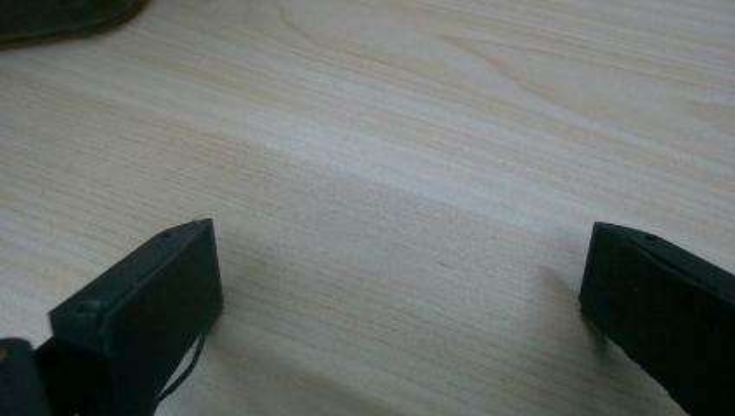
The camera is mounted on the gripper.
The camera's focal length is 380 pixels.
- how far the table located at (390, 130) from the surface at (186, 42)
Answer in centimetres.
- Estimated: 8.8 centimetres.
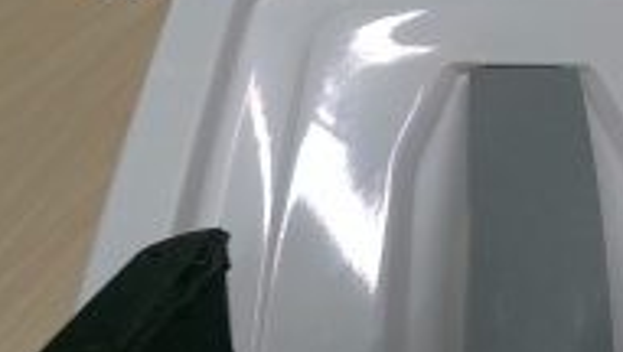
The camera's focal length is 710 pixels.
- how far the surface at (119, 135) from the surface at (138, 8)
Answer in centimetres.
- Estimated: 8.0 centimetres.
